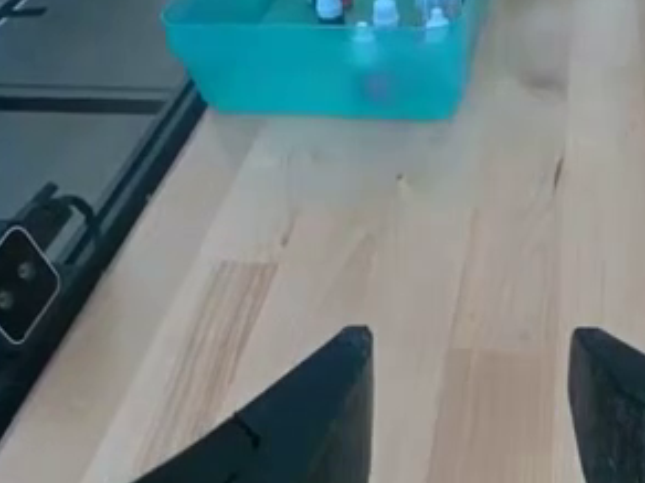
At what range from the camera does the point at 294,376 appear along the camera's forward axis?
0.09 m

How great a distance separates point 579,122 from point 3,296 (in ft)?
1.05

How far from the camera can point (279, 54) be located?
1.415ft

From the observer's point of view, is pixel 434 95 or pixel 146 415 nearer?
pixel 146 415

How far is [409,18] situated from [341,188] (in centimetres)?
18.7

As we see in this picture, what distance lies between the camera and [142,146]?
18.22 inches

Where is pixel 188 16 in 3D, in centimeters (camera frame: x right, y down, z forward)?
(-8.3, -14.3, 47.0)

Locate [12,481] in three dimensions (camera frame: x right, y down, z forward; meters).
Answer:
(-0.126, 0.099, 0.311)

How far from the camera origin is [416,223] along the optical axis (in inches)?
14.83

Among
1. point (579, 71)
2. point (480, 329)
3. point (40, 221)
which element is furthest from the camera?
point (579, 71)

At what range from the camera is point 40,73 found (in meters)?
2.31

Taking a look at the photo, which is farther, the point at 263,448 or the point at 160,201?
the point at 160,201

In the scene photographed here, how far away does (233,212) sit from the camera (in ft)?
1.34

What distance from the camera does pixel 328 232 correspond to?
0.38 m

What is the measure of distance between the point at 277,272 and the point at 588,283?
0.504 ft

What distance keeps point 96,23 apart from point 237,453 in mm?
2666

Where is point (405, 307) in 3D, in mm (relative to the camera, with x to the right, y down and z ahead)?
(40, 31, 337)

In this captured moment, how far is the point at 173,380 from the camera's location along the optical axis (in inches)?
13.08

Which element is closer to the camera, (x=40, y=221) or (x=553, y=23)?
(x=40, y=221)

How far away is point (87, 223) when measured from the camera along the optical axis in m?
0.41

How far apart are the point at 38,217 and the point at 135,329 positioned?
75mm

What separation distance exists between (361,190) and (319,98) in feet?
0.26

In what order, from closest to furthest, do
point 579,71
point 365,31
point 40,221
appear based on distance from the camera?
point 40,221, point 365,31, point 579,71
